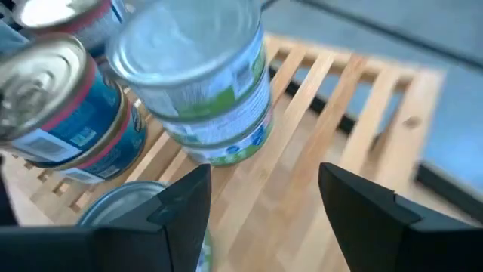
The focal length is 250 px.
If a marble started at the canned seafood at pixel (59, 105) and rolled straight toward the left edge of the photo, would it cross the photo's centre line?
Answer:
no
Which thirds line could the canned seafood at pixel (59, 105) reach without crossing the centre of the frame: right or left?
Answer:
left
